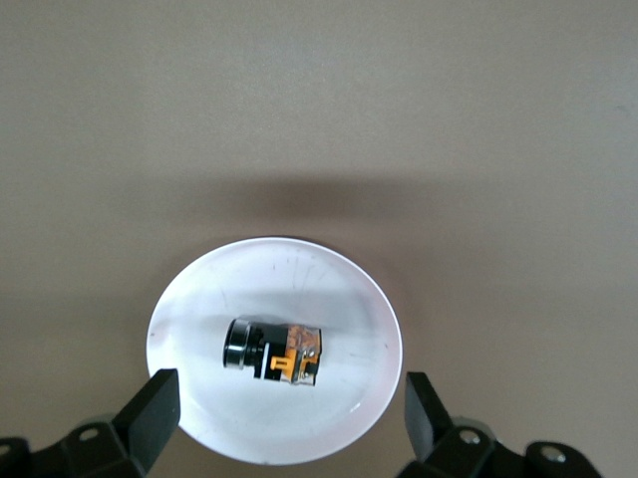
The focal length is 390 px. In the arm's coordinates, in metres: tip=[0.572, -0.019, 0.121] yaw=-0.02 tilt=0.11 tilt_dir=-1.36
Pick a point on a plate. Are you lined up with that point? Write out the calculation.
Plate: at (266, 279)
Going straight down, the gripper lands at: (301, 285)
Offset right in the picture: about -0.025 m
Offset up in the picture: about 0.005 m
Picture right, in the arm's axes = (cos(yaw), sin(yaw)) = (cos(-0.02), sin(-0.02)) = (1.000, -0.020)
Picture up, in the arm's axes = (-sin(yaw), cos(yaw)) = (0.020, 1.000)
Move = offset right * picture right + offset up * picture up = -0.025 * (1.000, -0.020) + 0.005 * (0.020, 1.000) = (-0.025, 0.005) m
Target = tip + move = (0.572, -0.019) + (-0.025, 0.005) = (0.547, -0.014) m
Length of the move = sqrt((-0.025)^2 + 0.005^2) = 0.025 m
Lined up (within 0.02 m)? 0.025 >= 0.02, so no
